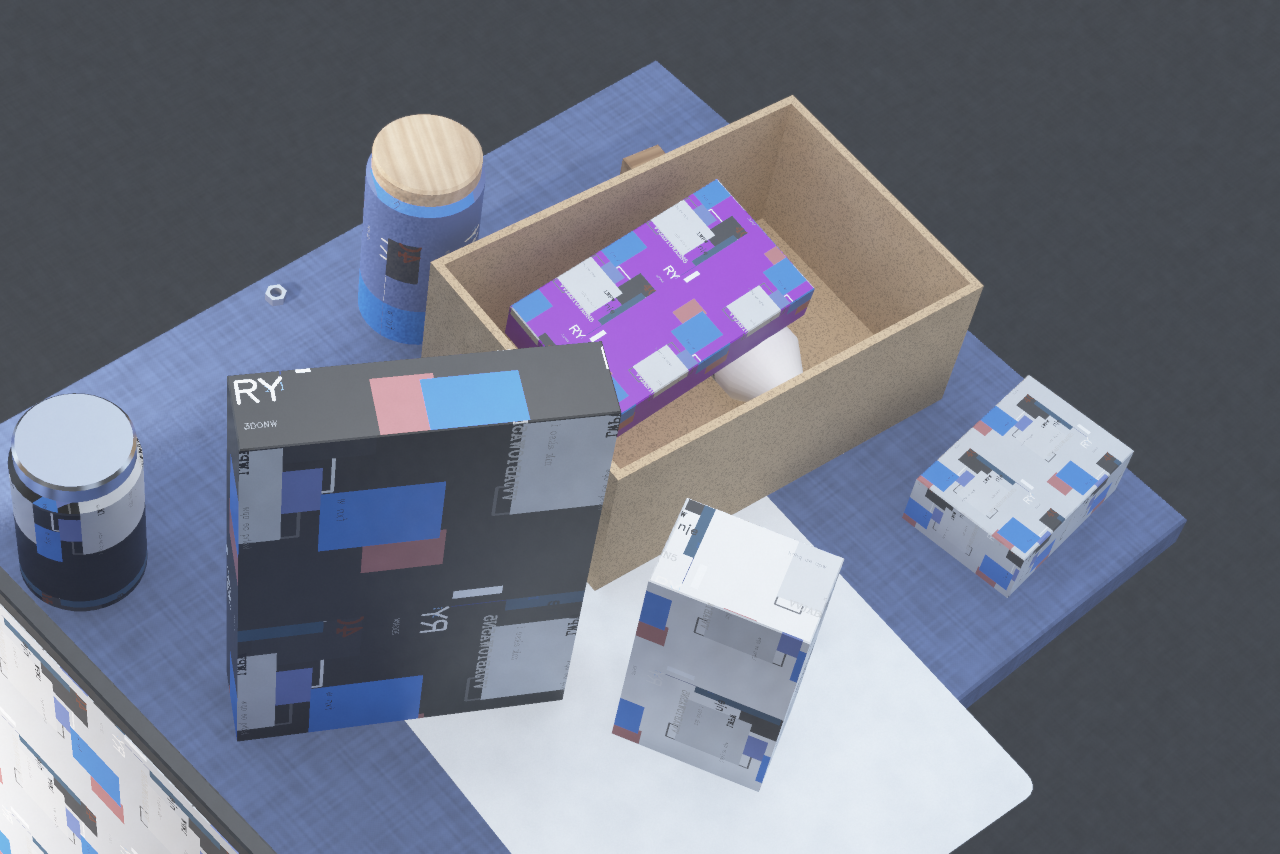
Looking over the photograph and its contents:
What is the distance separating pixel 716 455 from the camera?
153.9 centimetres

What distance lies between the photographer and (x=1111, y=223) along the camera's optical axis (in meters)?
2.718

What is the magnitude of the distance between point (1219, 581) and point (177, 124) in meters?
1.179

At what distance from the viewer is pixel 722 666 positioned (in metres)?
1.412

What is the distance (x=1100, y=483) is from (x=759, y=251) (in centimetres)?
27.1

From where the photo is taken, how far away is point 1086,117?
2816 mm

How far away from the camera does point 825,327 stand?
1728 mm

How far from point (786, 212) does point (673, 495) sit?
30.0 centimetres

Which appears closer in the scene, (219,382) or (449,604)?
(449,604)

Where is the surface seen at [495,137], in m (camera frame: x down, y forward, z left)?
(-0.314, 2.674, 0.156)

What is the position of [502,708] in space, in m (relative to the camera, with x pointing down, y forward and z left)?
(0.172, 1.509, 0.084)

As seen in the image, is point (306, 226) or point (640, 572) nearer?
point (640, 572)

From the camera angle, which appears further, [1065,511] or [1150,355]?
[1150,355]

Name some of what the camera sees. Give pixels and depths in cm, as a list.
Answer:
- box (669,301): 159.7 cm

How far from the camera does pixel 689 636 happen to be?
1.402m

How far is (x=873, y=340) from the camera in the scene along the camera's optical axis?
5.153 feet

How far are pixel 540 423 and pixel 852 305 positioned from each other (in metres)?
0.504

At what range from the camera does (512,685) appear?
149.0cm
